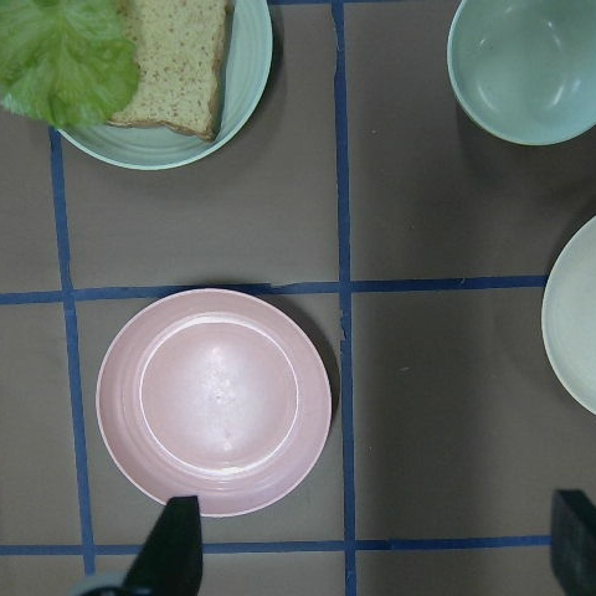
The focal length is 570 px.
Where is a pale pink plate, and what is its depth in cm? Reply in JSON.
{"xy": [215, 400], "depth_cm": 51.6}
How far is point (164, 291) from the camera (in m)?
0.505
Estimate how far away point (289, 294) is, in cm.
50.4
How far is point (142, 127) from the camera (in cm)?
47.2
